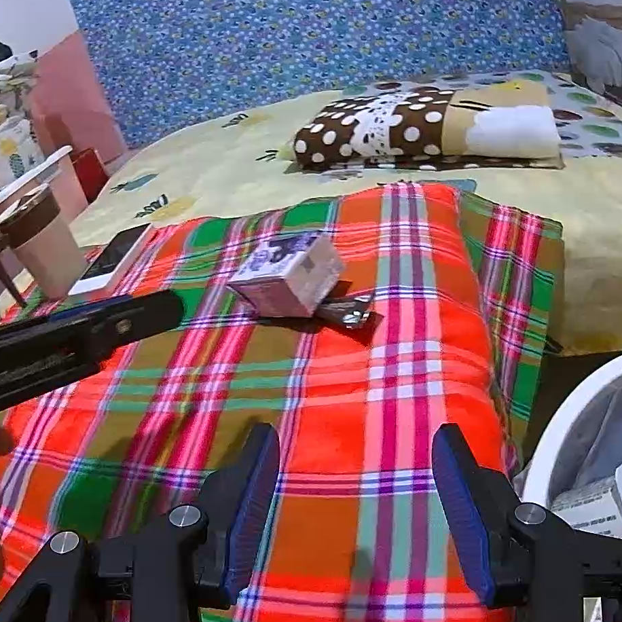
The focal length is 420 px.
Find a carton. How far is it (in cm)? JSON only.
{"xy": [287, 278], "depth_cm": 25.7}
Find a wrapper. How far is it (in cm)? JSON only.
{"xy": [352, 312], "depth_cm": 26.5}
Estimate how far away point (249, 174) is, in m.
0.811
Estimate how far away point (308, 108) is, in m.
1.101
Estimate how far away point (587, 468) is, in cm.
25.0
